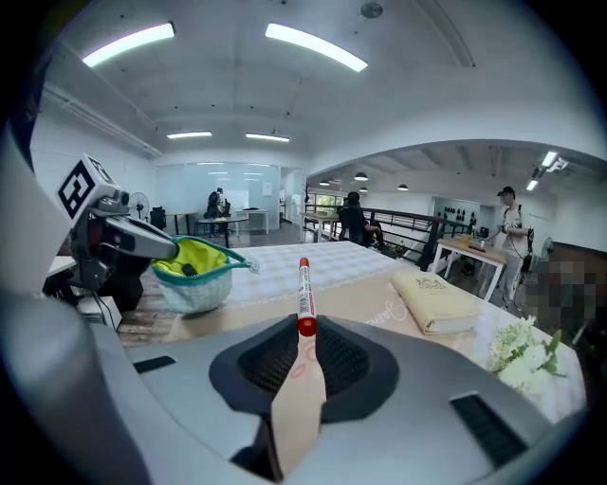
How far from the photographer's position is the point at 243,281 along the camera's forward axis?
0.387m

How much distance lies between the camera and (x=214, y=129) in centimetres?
324.3

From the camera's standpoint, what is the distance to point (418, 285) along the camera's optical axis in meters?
0.316

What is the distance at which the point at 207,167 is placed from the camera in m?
3.591

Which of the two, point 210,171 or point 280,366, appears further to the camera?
point 210,171

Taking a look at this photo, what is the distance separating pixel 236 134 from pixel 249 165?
1133mm

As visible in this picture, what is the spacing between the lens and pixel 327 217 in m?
2.912

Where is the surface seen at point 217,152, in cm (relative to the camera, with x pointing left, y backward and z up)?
(279.7, -357.3, 298.6)

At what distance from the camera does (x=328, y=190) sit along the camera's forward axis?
18.041 feet

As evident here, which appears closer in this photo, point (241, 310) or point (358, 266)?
point (241, 310)

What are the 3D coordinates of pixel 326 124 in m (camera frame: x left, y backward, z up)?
(-0.626, -3.680, 3.871)

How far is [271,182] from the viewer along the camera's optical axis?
4.725 meters

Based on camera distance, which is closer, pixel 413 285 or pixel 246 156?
pixel 413 285

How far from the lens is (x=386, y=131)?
220.7 cm

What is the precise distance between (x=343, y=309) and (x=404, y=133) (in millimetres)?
3239

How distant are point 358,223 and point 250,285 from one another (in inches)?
79.24

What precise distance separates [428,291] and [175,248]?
507 millimetres

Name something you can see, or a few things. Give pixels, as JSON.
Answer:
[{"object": "pen", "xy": [304, 294]}, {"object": "pouch", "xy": [194, 276]}]
